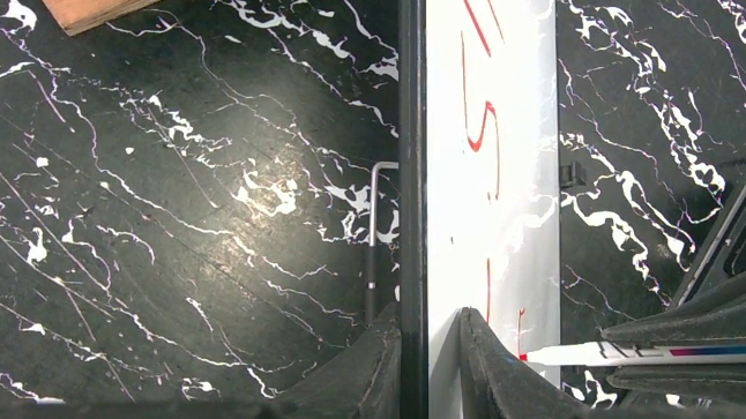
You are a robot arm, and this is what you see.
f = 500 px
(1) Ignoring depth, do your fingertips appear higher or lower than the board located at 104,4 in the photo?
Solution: Lower
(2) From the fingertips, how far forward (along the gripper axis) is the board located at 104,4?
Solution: Approximately 23.2 cm
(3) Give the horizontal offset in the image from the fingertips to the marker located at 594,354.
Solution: 6.5 cm to the right
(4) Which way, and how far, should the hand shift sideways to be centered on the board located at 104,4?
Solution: 20.5 cm to the left
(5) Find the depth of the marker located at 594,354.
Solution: Approximately 20.2 cm
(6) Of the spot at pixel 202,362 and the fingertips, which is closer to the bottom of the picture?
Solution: The spot at pixel 202,362
